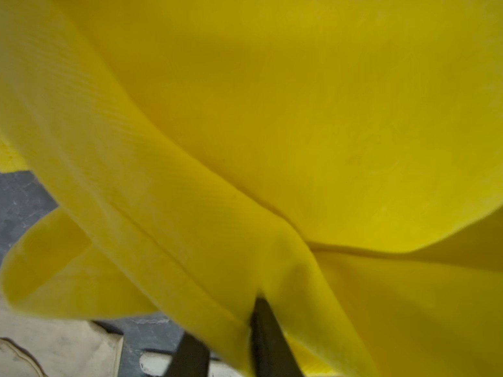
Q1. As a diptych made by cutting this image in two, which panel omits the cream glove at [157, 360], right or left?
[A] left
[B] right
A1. B

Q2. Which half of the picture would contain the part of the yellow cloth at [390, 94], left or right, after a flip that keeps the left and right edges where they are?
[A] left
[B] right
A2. B

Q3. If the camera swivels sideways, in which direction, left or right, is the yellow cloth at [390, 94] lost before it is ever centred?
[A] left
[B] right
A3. A

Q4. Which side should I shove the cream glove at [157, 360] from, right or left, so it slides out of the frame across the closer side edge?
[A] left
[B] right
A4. B

